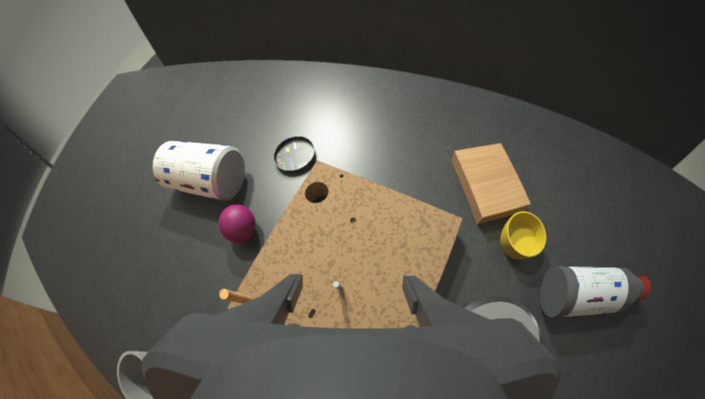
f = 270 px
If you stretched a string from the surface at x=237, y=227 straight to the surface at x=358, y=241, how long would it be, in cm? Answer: 12.7
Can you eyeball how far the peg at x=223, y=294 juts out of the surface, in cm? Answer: 4.6
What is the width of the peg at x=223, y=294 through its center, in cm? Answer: 0.9
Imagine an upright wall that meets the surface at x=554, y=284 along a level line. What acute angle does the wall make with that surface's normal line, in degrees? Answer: 90
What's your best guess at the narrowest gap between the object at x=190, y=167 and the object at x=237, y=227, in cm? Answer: 1.7
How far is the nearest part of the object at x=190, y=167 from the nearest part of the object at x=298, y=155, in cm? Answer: 3.8
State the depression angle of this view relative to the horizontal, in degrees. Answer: 63
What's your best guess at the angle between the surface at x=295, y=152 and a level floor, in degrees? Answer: 0
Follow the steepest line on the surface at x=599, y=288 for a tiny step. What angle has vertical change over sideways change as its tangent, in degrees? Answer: 3
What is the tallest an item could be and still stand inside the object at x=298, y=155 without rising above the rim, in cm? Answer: 0.7
